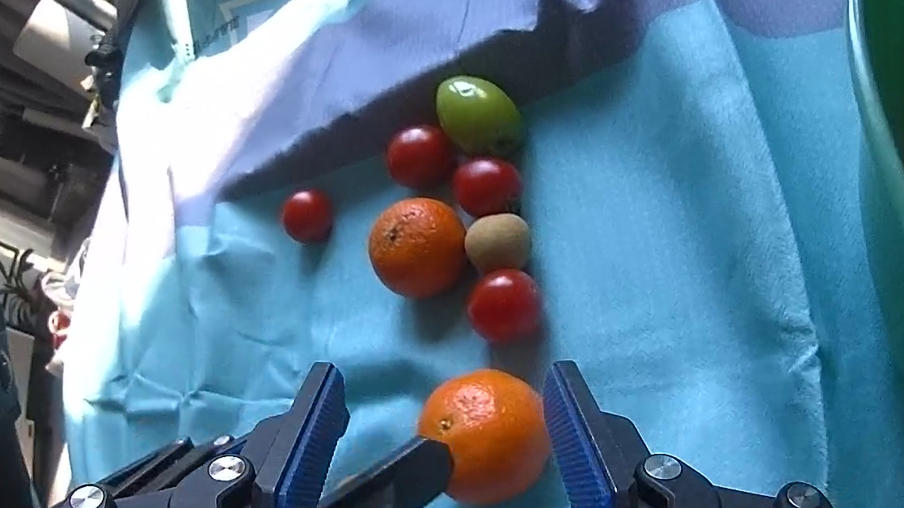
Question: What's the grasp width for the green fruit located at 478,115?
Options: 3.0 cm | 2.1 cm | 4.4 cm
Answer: 4.4 cm

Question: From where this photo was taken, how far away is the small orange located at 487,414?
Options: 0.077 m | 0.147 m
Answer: 0.147 m

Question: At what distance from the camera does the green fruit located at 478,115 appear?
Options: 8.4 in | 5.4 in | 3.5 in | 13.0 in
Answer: 8.4 in

